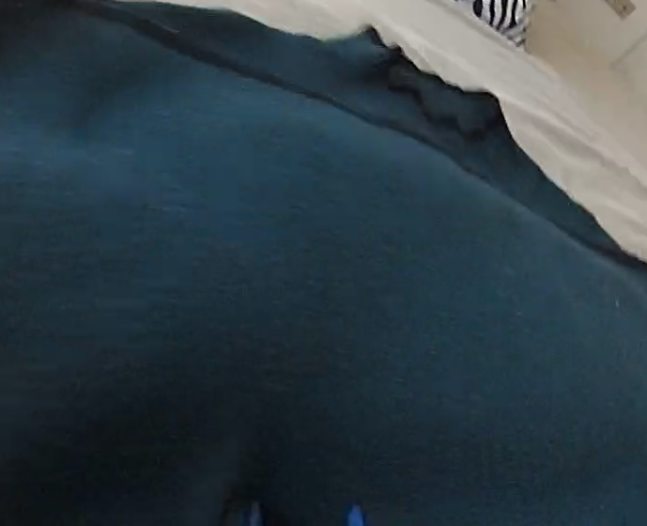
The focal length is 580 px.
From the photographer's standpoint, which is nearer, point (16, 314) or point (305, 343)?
point (16, 314)

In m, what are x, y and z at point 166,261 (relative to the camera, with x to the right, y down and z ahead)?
(-0.035, -0.001, 0.125)

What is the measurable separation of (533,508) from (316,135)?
0.460ft

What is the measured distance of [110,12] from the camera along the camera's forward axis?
0.583 feet

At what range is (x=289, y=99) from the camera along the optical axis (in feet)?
0.676

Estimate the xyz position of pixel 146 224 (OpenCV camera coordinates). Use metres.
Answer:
(-0.040, -0.010, 0.128)

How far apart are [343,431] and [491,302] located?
8.6 centimetres

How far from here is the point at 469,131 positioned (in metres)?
0.321

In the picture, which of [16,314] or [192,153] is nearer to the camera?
[16,314]

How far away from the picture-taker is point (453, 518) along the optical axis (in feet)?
0.460

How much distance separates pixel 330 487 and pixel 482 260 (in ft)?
0.368

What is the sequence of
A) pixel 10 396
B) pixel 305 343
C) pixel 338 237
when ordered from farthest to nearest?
pixel 338 237 → pixel 305 343 → pixel 10 396

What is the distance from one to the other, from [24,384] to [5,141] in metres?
0.062

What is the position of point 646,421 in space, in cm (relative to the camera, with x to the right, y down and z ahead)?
(14.9, 6.6, 22.5)

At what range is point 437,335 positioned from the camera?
0.551 feet

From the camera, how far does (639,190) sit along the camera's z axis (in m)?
0.572

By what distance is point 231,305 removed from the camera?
12.9cm

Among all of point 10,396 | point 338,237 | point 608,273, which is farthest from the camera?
point 608,273

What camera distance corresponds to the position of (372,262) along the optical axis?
6.64 inches

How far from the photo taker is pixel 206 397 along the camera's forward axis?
0.375 ft

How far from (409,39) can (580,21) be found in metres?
2.076

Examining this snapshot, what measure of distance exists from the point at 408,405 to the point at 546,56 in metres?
0.796

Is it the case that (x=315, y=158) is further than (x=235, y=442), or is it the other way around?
(x=315, y=158)
